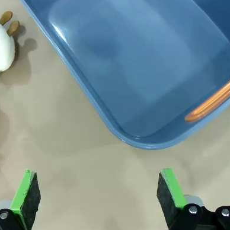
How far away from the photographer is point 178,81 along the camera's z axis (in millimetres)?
249

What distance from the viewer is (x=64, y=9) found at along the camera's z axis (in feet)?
0.870

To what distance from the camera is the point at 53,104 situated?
253 mm

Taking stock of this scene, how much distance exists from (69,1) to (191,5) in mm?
171

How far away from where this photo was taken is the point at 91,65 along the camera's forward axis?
25.4 centimetres

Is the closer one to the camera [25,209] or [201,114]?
[25,209]

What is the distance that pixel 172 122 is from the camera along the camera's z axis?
0.229 m

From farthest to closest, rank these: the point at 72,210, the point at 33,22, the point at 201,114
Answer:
the point at 33,22, the point at 72,210, the point at 201,114

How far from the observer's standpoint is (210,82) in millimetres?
247

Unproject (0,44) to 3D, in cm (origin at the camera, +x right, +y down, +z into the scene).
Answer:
(-13.6, -8.6, 22.3)

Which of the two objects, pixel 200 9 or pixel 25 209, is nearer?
pixel 25 209

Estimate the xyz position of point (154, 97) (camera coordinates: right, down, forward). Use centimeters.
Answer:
(4.6, -2.0, 24.8)

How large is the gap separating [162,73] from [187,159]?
0.106m

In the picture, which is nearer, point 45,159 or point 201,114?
point 201,114

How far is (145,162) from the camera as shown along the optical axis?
24.3cm

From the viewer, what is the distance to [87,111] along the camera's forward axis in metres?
0.251

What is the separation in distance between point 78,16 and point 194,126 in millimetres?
209

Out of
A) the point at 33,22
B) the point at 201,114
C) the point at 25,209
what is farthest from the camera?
the point at 33,22

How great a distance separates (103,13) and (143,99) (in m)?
0.126

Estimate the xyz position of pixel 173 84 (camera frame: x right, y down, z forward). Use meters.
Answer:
(0.071, -0.037, 0.249)

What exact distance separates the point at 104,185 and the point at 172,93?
0.439ft

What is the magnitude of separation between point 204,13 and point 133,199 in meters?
0.260

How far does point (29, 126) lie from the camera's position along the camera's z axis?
251mm
